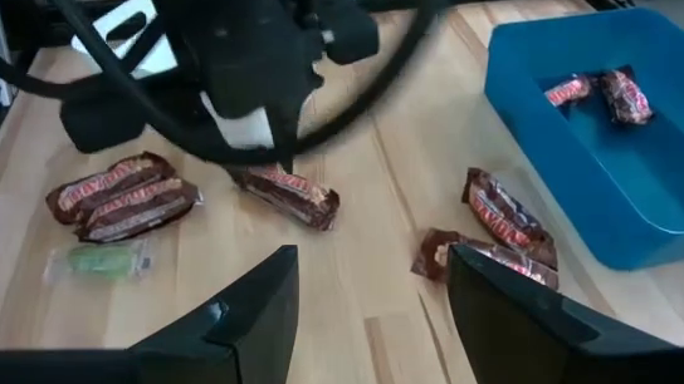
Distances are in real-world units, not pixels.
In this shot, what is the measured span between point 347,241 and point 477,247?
98mm

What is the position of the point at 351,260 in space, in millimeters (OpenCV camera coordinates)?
(7, 53, 316)

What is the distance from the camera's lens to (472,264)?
0.316 feet

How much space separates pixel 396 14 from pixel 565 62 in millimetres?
219

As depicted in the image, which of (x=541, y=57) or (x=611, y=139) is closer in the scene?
(x=611, y=139)

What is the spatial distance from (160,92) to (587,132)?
15.19 inches

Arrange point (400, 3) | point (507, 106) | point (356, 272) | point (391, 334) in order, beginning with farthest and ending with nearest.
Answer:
point (400, 3)
point (507, 106)
point (356, 272)
point (391, 334)

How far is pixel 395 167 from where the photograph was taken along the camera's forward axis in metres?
0.38

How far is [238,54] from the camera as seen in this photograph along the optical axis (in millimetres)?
179

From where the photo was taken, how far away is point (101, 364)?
0.113 ft

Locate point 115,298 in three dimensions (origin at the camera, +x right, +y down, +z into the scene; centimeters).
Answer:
(-16.5, 7.7, 29.8)

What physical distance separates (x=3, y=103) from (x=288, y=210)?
348 millimetres

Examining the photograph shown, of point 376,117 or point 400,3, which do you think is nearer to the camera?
point 376,117

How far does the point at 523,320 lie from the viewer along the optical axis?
7.3cm

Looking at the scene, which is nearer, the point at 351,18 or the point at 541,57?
the point at 351,18

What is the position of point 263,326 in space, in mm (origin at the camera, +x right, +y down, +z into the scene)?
(-13, 23, 69)

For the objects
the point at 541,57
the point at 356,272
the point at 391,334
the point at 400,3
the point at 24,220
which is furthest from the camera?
the point at 400,3

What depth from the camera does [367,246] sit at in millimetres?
324

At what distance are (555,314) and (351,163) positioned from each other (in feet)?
1.03

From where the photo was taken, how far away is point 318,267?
31.3cm

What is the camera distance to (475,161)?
1.246ft

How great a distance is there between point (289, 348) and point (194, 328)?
1.29 inches

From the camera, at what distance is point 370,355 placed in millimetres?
271
